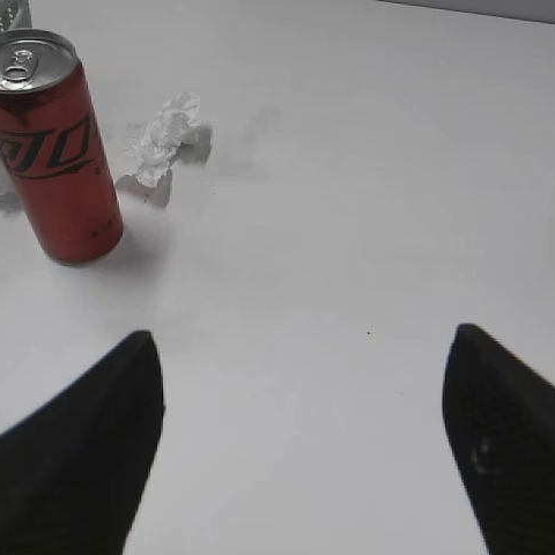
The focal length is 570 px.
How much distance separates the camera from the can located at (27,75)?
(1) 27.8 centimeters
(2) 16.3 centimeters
(1)
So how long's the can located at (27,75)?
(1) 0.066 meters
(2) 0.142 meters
(2)
